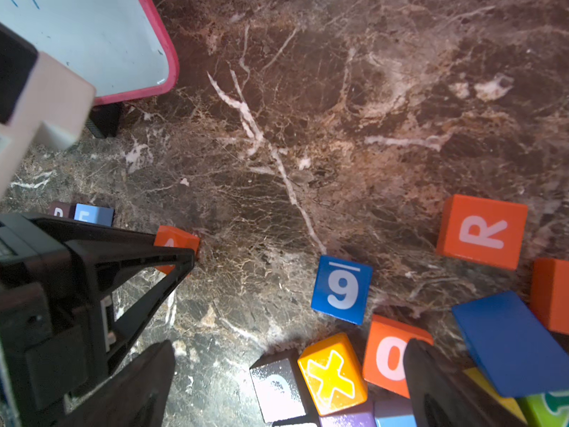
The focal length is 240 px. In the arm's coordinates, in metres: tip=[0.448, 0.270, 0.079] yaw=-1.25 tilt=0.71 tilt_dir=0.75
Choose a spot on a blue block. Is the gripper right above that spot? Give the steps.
Blue block: at (519, 356)
Where the gripper would land: (317, 322)
Error right in the image ≈ 0.092 m
Error up in the image ≈ -0.002 m
Image right, in the arm's axes = (cos(yaw), sin(yaw)) = (cos(-1.25), sin(-1.25)) = (0.315, -0.949)
Image up, in the arm's axes = (-sin(yaw), cos(yaw)) = (0.949, 0.315)
Move = error right · image right + error up · image up = 0.092 · (0.315, -0.949) + (-0.002) · (0.949, 0.315) = (0.027, -0.088) m
Goal = tip + move = (0.448, 0.270) + (0.027, -0.088) = (0.475, 0.182) m
Length of the move = √(0.027² + (-0.088)²) = 0.092 m
Lined up (within 0.02 m)? 0.092 ≥ 0.02, so no
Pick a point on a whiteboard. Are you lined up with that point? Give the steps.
Whiteboard: at (99, 36)
Where the gripper would land: (317, 322)
Error right in the image ≈ -0.138 m
Error up in the image ≈ 0.178 m
Image right, in the arm's axes = (cos(yaw), sin(yaw)) = (cos(-1.25), sin(-1.25)) = (0.315, -0.949)
Image up, in the arm's axes = (-sin(yaw), cos(yaw)) = (0.949, 0.315)
Move = error right · image right + error up · image up = -0.138 · (0.315, -0.949) + 0.178 · (0.949, 0.315) = (0.125, 0.187) m
Goal = tip + move = (0.448, 0.270) + (0.125, 0.187) = (0.573, 0.457) m
Length of the move = √(0.125² + 0.187²) = 0.225 m
Lined up (within 0.02 m)? 0.225 ≥ 0.02, so no
